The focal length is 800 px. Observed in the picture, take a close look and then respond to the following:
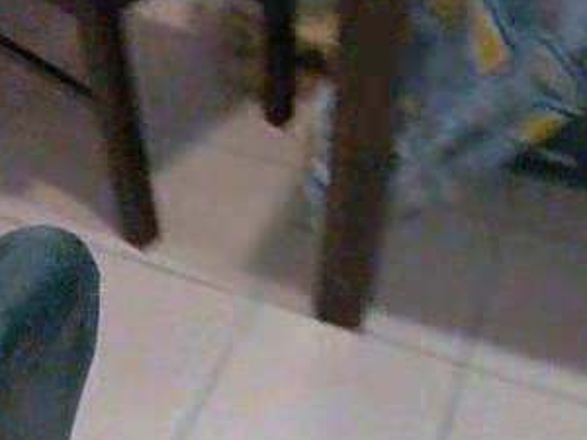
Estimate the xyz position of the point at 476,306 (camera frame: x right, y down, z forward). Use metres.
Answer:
(0.238, 0.112, 1.033)

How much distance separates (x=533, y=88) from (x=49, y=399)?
38.92 inches

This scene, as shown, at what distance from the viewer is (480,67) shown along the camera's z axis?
3.266 feet

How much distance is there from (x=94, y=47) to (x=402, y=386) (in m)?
0.528

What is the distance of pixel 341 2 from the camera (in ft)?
2.330

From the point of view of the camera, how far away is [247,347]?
38.85 inches

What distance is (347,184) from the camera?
2.781 feet

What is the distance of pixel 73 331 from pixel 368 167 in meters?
0.741

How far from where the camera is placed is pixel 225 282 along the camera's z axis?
3.463ft

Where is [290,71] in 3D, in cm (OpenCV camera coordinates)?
(-0.4, -22.9, 123.1)

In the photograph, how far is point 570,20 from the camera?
3.488 ft

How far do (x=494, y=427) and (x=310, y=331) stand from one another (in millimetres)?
249

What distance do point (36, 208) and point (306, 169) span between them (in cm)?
39.5

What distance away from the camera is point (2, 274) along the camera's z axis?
0.083 m

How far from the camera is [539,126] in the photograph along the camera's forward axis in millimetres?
1024

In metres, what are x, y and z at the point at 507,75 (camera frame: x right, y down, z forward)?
(0.262, -0.177, 0.975)

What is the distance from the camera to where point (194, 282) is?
1.055 m
